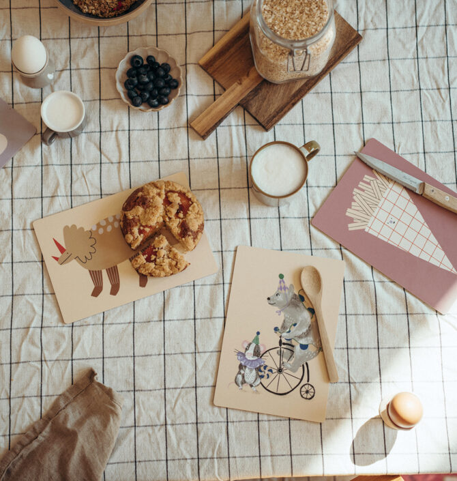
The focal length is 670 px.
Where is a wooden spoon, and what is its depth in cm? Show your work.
Pixel: (316, 299)
Edge pixels: (307, 265), (335, 381)
Size in the image = sqrt((335 - 307)^2 + (381 - 265)^2) = 119 px
True size ≈ 16.1 cm
Depth = focal length * true size / size in the image = 670 * 16.1 / 119 = 90.6 cm
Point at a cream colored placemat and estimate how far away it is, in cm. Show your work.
Pixel: (111, 260)
Edge pixels: (43, 255), (216, 265)
Size in the image = sqrt((216 - 43)^2 + (265 - 255)^2) = 173 px
True size ≈ 23.7 cm
Depth = focal length * true size / size in the image = 670 * 23.7 / 173 = 91.8 cm
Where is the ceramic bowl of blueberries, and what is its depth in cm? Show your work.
Pixel: (149, 79)
Edge pixels: (116, 74), (181, 84)
Size in the image = sqrt((181 - 116)^2 + (84 - 74)^2) = 66 px
True size ≈ 9.1 cm
Depth = focal length * true size / size in the image = 670 * 9.1 / 66 = 92.4 cm
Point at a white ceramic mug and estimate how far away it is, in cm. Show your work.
Pixel: (280, 171)
Edge pixels: (256, 196), (310, 140)
Size in the image = sqrt((310 - 256)^2 + (196 - 140)^2) = 78 px
True size ≈ 10.2 cm
Depth = focal length * true size / size in the image = 670 * 10.2 / 78 = 87.6 cm
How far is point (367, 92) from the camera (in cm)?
93.9
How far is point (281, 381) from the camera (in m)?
0.895
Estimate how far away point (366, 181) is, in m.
0.926
